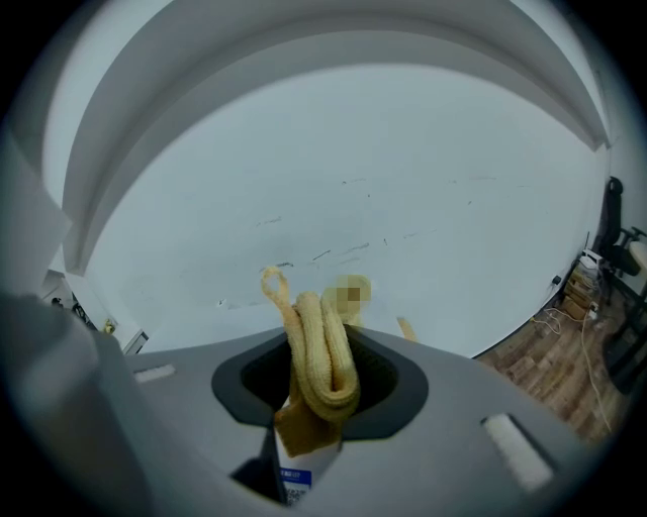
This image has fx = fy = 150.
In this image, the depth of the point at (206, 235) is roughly 30.2 centimetres.
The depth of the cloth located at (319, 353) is 7.7 centimetres.
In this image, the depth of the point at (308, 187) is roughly 26.2 centimetres.
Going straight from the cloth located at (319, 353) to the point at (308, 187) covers 25.8 centimetres.
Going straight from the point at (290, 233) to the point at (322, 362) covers 25.5 centimetres.
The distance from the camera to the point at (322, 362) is 7.5 centimetres.
